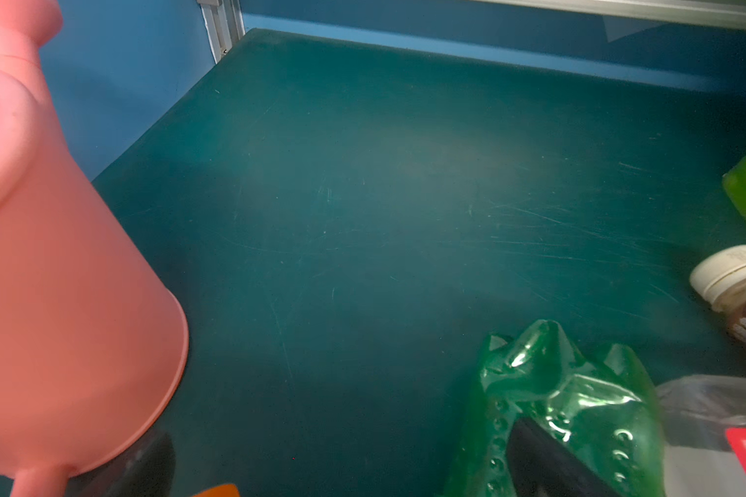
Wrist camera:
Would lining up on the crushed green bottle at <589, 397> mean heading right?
yes
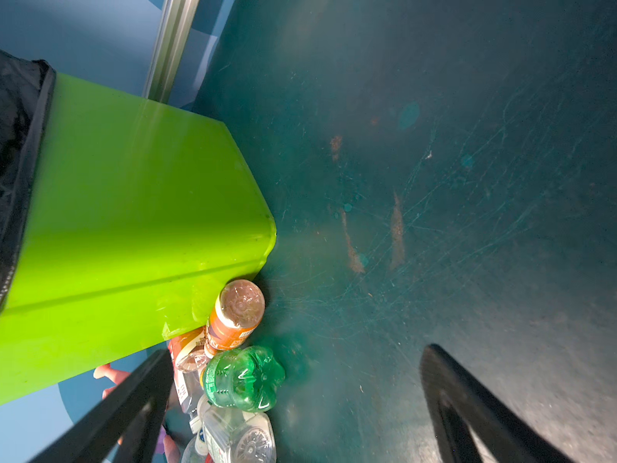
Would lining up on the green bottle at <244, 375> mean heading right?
no
